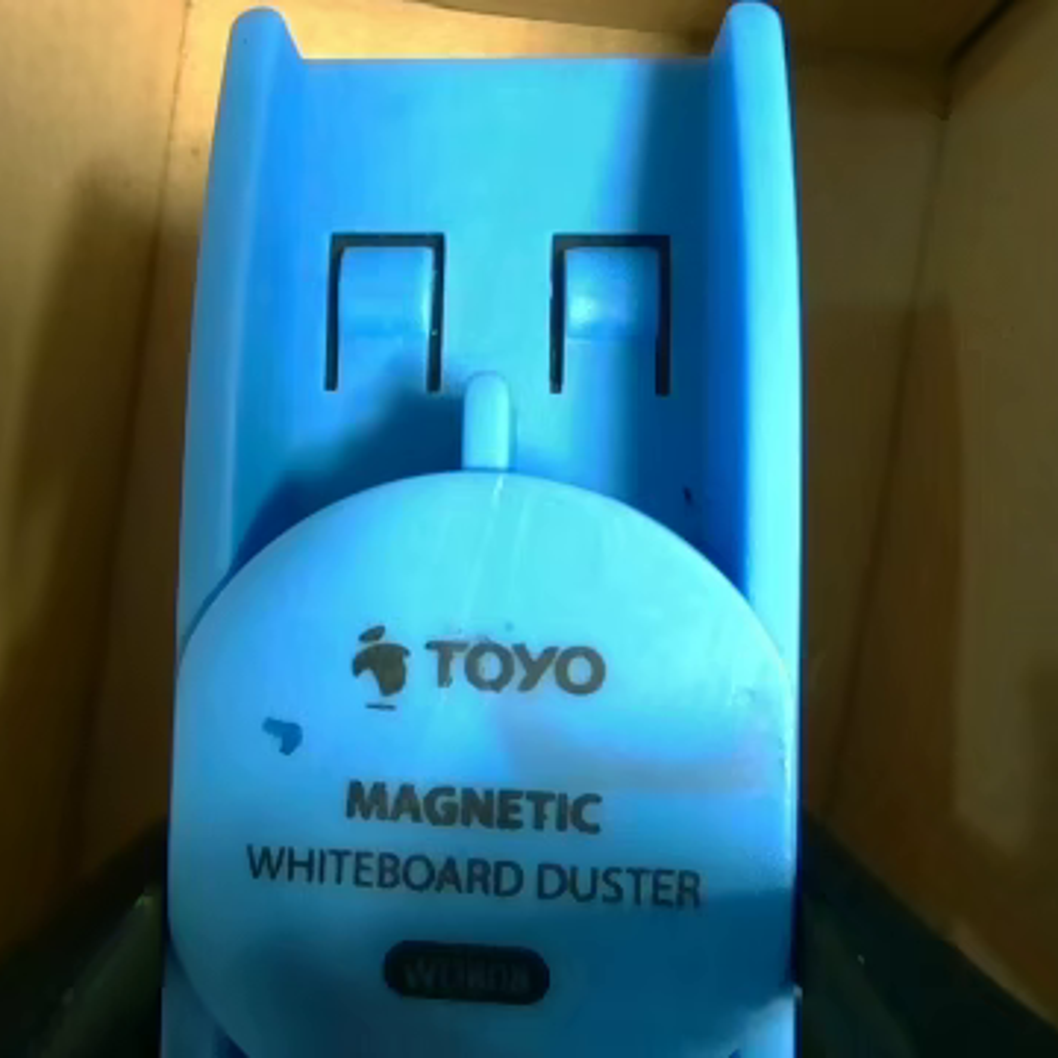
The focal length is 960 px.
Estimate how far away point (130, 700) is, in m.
0.167
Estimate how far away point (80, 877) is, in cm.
17.2
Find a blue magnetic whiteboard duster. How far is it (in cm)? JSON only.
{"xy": [486, 809], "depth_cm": 7.1}
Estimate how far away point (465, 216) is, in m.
0.092
